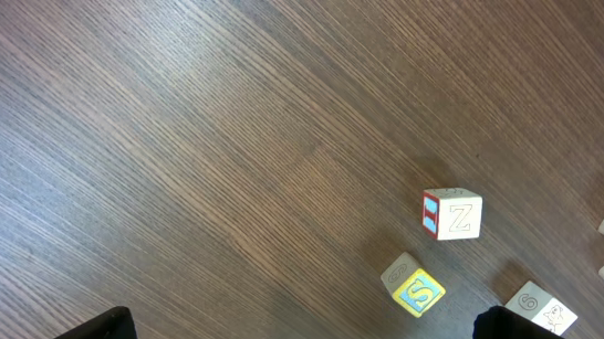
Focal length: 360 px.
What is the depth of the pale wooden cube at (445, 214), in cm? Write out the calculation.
Physical size ≈ 3.8 cm
Opposite edges: (423, 214), (480, 214)
Size in the image = 480 - 423 = 57 px
Depth = focal length · physical size / size in the image = 360 · 3.8 / 57 = 24.0 cm
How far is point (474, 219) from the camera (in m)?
0.245
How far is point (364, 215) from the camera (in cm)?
27.0
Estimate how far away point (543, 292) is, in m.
0.275
